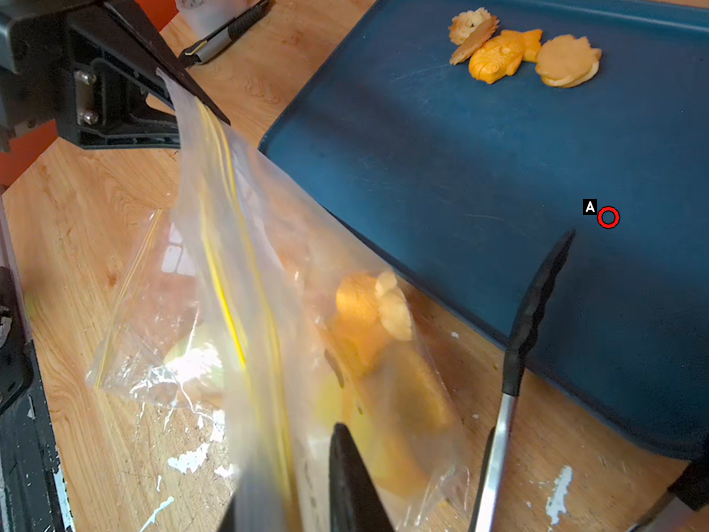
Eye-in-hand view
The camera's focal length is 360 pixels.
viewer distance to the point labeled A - 23.4 centimeters.
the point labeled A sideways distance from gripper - 19.7 centimeters to the right.
